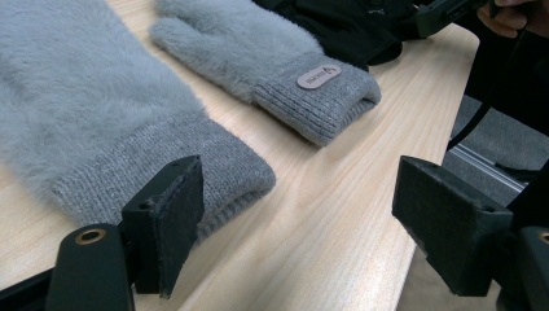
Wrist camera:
Query: Depth comparison between pixel (154, 239) and pixel (207, 280): which is farther?
Result: pixel (207, 280)
Query: Can you tell me which is farther away, pixel (496, 145) or pixel (144, 285)?
Result: pixel (496, 145)
Query: Q: distance between pixel (496, 145) and pixel (51, 78)? [cm] Roughly is fine. Just the number.
Result: 151
Query: Depth of pixel (51, 78) from the viewer? [cm] Roughly is fine. Just the number.
Result: 15
Query: closer one? pixel (83, 224) / pixel (515, 160)
Result: pixel (83, 224)
